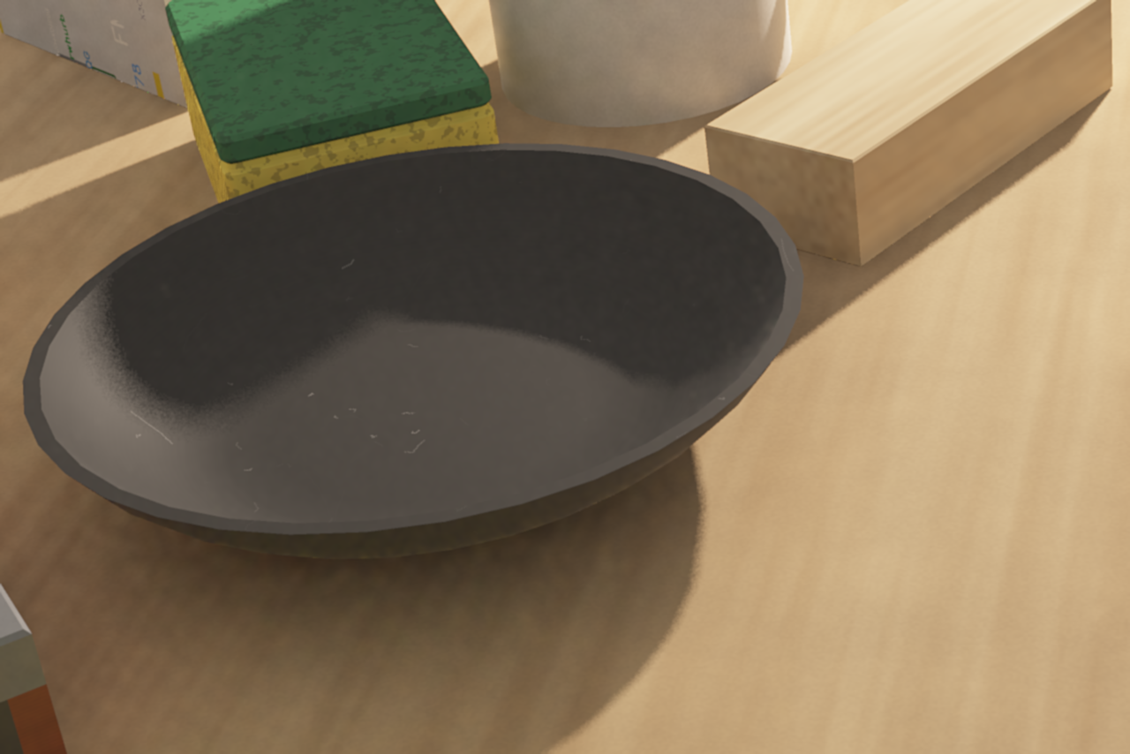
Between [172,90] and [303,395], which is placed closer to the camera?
[303,395]

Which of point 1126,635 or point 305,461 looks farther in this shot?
point 305,461

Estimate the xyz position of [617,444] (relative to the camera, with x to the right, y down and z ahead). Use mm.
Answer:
(9, 12, 412)

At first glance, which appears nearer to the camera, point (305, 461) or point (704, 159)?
point (305, 461)

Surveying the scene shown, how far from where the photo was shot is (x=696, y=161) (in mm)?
515

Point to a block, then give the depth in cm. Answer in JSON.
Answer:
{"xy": [909, 116], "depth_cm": 46.7}

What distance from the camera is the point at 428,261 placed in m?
0.470

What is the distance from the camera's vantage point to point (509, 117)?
0.548 meters

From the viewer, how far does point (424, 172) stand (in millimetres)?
475

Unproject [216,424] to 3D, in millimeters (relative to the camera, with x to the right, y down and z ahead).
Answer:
(-63, 9, 435)

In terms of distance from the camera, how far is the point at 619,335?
444 millimetres

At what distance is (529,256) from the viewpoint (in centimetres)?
46.6

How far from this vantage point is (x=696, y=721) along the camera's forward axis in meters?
0.351

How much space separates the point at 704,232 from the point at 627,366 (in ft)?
0.100

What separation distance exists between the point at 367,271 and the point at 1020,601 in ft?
0.520

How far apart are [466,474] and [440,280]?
0.067 metres

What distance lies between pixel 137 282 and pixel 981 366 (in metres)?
0.156

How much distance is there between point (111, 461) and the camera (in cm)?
40.8
